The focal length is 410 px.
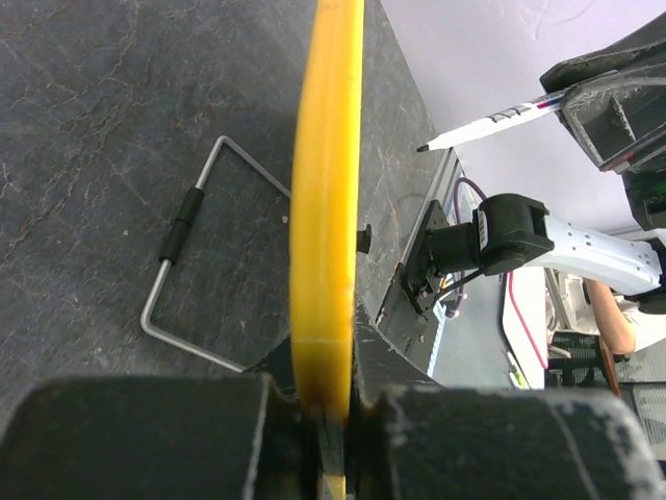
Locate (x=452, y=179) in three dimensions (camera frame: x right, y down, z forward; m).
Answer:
(0.207, -0.131, 0.749)

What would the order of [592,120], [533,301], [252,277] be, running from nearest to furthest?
1. [592,120]
2. [252,277]
3. [533,301]

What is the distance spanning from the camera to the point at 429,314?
1.737ft

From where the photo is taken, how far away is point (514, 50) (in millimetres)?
641

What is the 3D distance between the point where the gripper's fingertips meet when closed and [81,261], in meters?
0.141

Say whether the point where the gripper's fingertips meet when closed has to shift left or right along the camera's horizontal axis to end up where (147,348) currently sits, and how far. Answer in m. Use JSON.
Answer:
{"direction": "left", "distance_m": 0.104}

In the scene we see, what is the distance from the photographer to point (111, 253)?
21.8cm

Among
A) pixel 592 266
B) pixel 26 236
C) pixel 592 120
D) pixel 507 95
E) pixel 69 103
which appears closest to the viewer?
pixel 26 236

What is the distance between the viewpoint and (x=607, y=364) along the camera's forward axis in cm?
333.1

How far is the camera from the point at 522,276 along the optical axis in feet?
3.291

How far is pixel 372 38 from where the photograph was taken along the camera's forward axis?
577 millimetres

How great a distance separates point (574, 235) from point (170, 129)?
45.7cm

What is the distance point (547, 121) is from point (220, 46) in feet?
2.013

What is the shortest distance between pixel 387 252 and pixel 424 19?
423mm

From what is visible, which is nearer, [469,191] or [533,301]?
[469,191]

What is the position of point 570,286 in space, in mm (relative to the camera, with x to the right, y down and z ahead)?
(817, 127, 1431)

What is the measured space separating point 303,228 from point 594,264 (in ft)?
1.786

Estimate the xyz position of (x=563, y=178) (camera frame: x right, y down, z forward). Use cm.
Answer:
(42.9, -13.8, 77.5)

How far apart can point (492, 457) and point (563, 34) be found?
74.7 centimetres

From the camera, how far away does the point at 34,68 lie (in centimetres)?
20.5

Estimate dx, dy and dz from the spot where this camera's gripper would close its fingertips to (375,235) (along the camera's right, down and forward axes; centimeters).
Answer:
(4.3, -3.7, 31.4)

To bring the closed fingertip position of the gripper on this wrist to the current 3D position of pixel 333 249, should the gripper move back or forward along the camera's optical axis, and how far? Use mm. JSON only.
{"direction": "back", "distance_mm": 94}

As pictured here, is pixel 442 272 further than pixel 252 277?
Yes

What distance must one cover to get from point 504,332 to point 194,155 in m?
0.713

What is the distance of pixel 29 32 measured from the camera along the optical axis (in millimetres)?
207

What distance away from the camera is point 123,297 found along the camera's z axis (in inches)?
8.61

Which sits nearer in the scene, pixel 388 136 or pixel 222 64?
pixel 222 64
